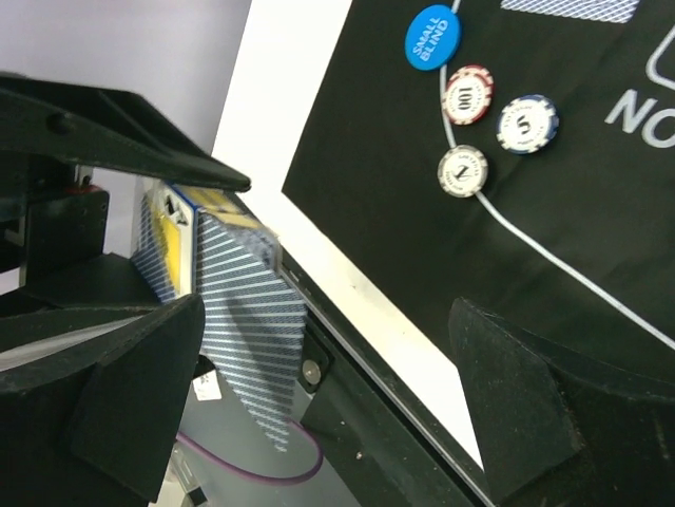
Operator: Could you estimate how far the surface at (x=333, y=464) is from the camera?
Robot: 50 cm or so.
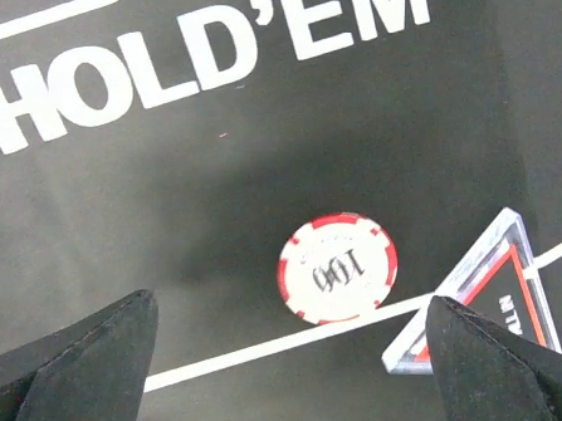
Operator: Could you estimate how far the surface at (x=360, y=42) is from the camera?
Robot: 15 cm or so.
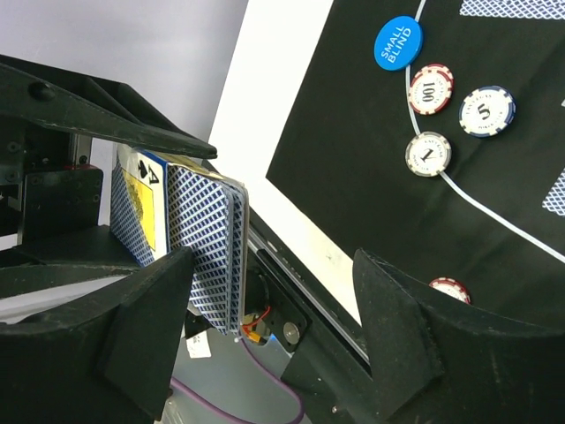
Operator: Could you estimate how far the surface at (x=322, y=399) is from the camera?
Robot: 45 cm or so.
